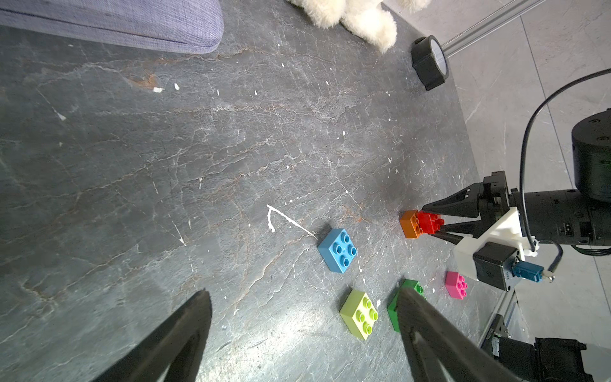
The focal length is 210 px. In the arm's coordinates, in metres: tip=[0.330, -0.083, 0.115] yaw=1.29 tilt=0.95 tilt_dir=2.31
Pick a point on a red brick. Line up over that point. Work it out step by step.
Red brick: pixel (429, 222)
Going straight down, the gripper lands at: (230, 281)
Offset right in the image: about 0.285 m
Offset up in the image: about 0.061 m
Image right, in the arm's axes = (cos(yaw), sin(yaw)) = (cos(1.29), sin(1.29)) = (0.277, 0.961)
Image up, in the arm's axes = (-sin(yaw), cos(yaw)) = (-0.961, 0.277)
Move = offset right * image right + offset up * image up = 0.285 * (0.277, 0.961) + 0.061 * (-0.961, 0.277) = (0.020, 0.291) m
Goal = tip + move = (0.330, -0.083) + (0.020, 0.291) = (0.350, 0.208) m
Distance to move = sqrt(0.020^2 + 0.291^2) = 0.292 m
Lined up before moving (within 0.02 m)? 0.292 >= 0.02, so no
